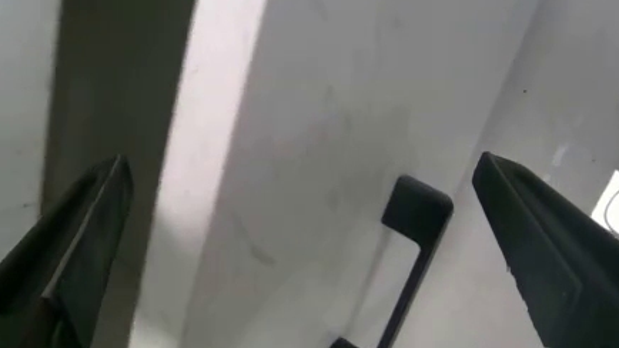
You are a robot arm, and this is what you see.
Can you tell how far point (56,29) is from the camera? No need to be exact.
Answer: ~5 inches.
Estimate how far from the lens point (16,52) is. No need to be exact.
Answer: ~4 inches.
Looking at this photo, what's the depth of point (3,109)? No need to be exact.
Answer: ~4 inches.
how far away is point (32,146) from the camera in this shot
No need to be exact.
Answer: ~5 inches.
What's the range from the camera to point (14,186)? No need to be exact.
Answer: ~5 inches.
For this image, determine the depth of point (64,86). No need to be exact.
Answer: ~5 inches.
Point (16,70): less than 6 inches from camera?
Answer: Yes.
